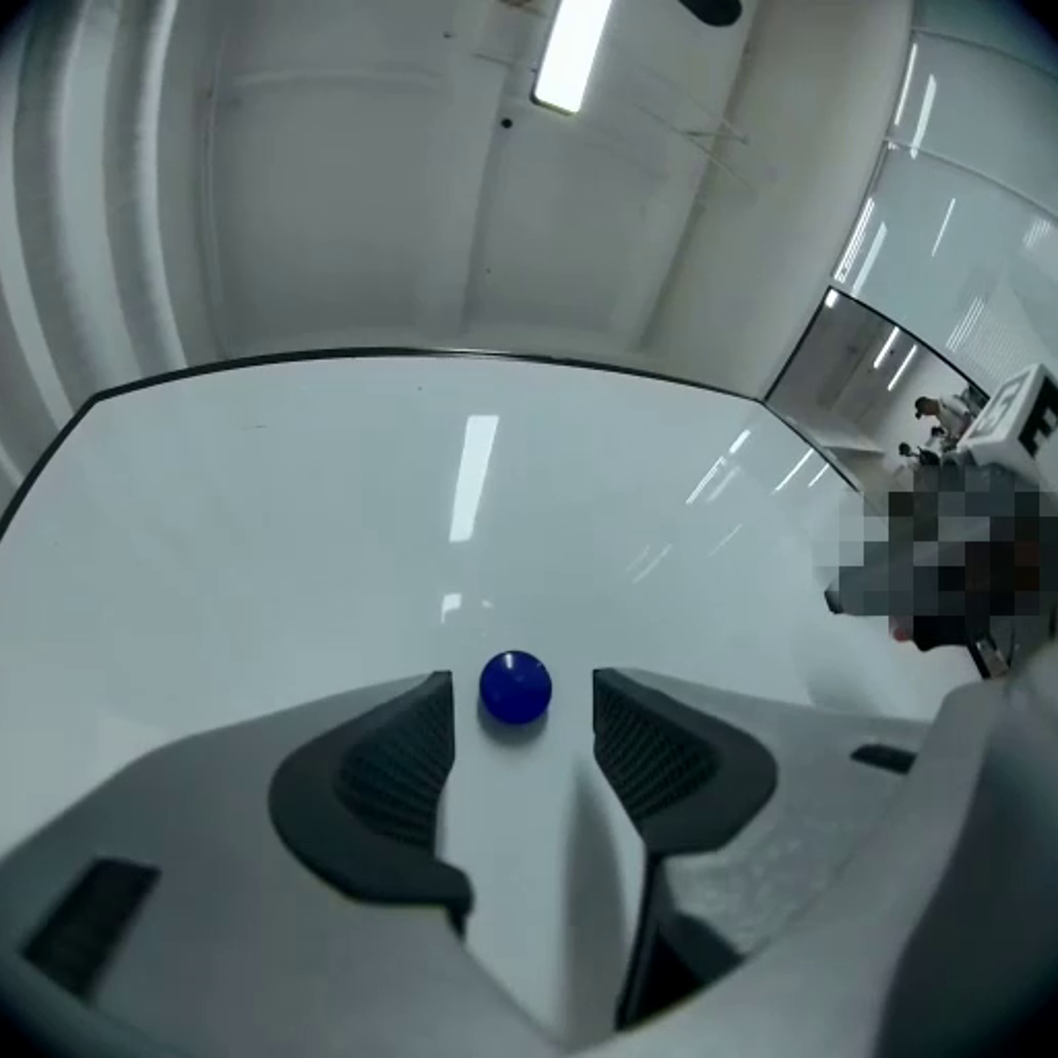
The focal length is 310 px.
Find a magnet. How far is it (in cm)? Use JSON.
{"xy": [515, 689], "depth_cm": 11.3}
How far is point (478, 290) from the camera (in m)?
1.735
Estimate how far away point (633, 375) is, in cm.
46.4
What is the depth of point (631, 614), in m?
0.165
